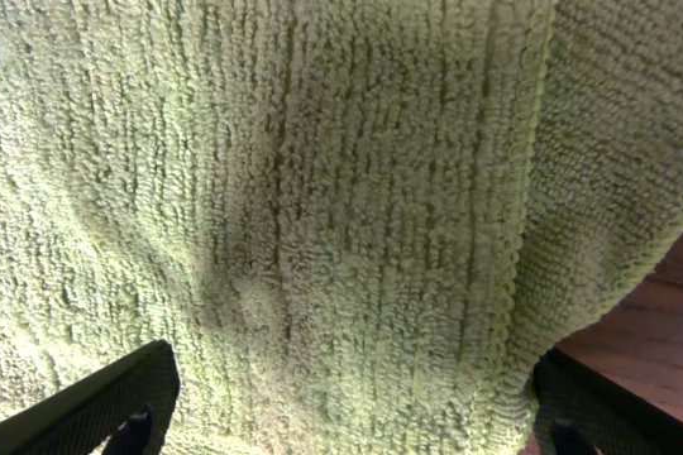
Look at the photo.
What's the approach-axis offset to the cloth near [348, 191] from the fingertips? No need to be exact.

1 cm along the approach axis.

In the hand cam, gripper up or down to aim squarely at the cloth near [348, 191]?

I'd say up.

